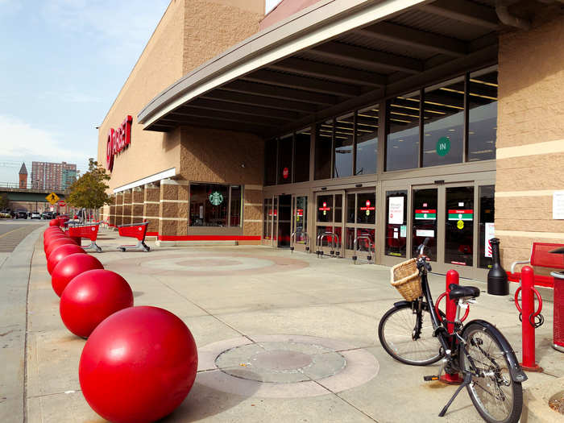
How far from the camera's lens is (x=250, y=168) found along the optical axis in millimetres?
22703

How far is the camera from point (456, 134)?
1192 cm

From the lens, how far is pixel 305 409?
148 inches

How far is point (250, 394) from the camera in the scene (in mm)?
4047

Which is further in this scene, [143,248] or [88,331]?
[143,248]

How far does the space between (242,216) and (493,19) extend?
49.3ft

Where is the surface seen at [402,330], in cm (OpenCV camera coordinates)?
(137, 135, 512)

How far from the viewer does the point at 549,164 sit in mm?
9047

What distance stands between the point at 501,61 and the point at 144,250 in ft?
47.7

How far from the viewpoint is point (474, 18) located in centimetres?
979

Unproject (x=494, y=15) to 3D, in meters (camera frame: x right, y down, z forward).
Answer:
(4.71, -4.34, 10.02)

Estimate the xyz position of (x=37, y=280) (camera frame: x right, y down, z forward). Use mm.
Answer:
(-5547, 1572, 10242)

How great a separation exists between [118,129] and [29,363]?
40.3 meters

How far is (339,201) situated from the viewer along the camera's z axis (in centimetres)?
1680

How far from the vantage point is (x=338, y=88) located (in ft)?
50.9

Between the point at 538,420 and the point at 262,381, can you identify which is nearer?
the point at 538,420

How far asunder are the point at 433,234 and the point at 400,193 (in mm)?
1844

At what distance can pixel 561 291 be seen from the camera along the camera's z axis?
210 inches

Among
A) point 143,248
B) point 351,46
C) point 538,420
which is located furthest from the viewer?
point 143,248

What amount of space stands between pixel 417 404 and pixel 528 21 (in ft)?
28.8

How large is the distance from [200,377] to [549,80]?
8788 mm

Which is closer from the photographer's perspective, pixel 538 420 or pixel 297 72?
pixel 538 420

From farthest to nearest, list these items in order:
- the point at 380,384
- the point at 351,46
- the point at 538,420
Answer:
the point at 351,46 → the point at 380,384 → the point at 538,420
